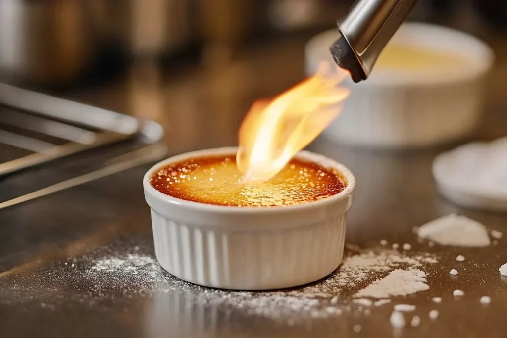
Q: Please tell me the depth of the blurred white bowl as seen from the camera. I need it in mm. Roughly is fine. Just the number.
A: 642
Q: From the camera, how far is the white ramekin at (249, 235) in mm? Roughly is fine. Just the number.
A: 466
Q: Does the ramekin rim at (246, 209) appear closer to the camera than the point at (139, 44) in this picture? Answer yes or no.
A: yes
Q: I'd like the distance from the camera to the caramelized sugar crust. I need it in mm. Roughly is fine. Just the number.
A: 485
